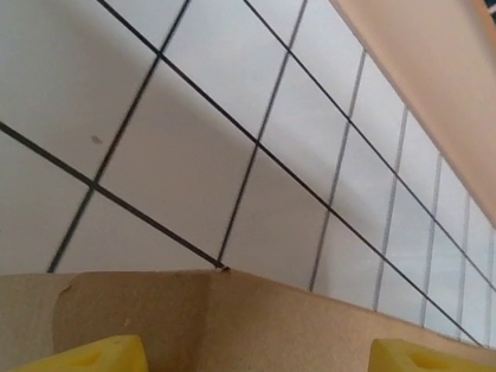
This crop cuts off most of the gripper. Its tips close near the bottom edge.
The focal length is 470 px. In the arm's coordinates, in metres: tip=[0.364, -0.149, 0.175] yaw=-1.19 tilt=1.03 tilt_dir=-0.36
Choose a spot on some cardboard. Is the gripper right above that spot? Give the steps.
Cardboard: pixel (257, 359)
Going straight down, the gripper lands at: (247, 359)
Gap right in the picture ~ 0.003 m
Gap up in the picture ~ 0.000 m
Picture right, in the arm's axes = (cos(yaw), sin(yaw)) = (cos(-1.19), sin(-1.19)) = (0.372, -0.928)
Picture up, in the arm's axes = (-sin(yaw), cos(yaw)) = (0.928, 0.372)
Move = gap right * picture right + gap up * picture up = 0.003 * (0.372, -0.928) + 0.000 * (0.928, 0.372) = (0.001, -0.003) m
Goal = tip + move = (0.364, -0.149) + (0.001, -0.003) = (0.365, -0.152) m
Distance to move = sqrt(0.001**2 + (-0.003)**2) = 0.003 m
Lined up (within 0.02 m)? 0.003 < 0.02, so yes
